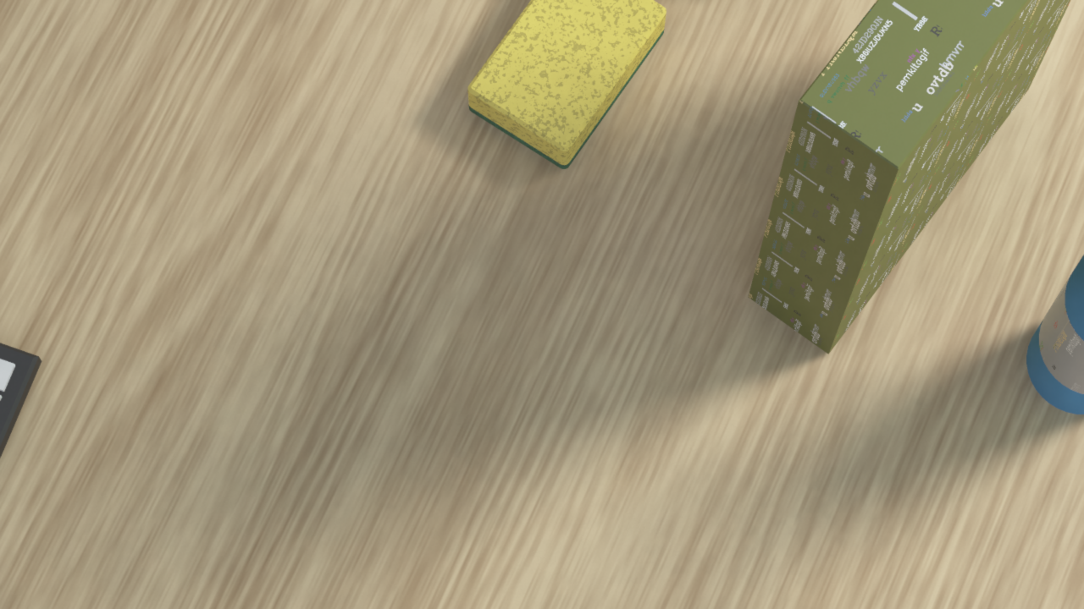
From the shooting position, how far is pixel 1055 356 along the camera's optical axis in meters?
1.460

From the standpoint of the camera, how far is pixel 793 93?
1571 mm

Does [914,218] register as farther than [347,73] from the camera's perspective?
No

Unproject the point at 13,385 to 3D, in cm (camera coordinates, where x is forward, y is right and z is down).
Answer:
(150.5, -29.0, 4.4)

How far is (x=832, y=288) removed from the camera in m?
1.429

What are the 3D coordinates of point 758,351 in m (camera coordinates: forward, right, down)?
(1.527, 0.120, 0.026)

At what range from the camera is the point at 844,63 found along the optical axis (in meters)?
1.249

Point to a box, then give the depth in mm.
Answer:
[889,147], 1238 mm

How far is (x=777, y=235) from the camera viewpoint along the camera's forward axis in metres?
1.417

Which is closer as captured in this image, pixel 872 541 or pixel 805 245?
pixel 805 245

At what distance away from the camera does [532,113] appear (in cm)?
153.2

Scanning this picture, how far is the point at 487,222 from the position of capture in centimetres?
154.8

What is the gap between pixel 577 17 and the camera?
1.549 m

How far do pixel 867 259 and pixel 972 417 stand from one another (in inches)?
7.13

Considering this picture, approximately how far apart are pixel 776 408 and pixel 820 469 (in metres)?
0.042

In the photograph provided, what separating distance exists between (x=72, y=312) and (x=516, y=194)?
0.257 metres

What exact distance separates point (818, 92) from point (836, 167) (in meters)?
0.051
